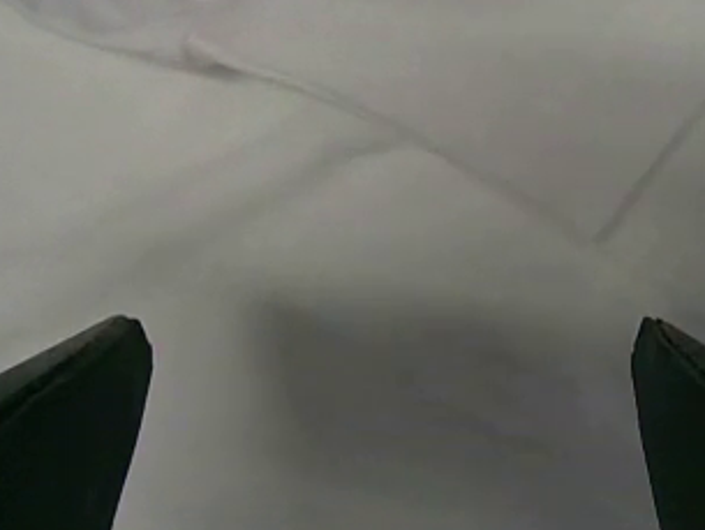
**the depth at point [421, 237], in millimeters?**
about 178 mm

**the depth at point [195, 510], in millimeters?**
about 206 mm

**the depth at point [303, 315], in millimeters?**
about 189 mm

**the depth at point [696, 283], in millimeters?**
about 166 mm

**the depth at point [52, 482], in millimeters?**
about 116 mm

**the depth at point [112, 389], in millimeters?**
about 136 mm

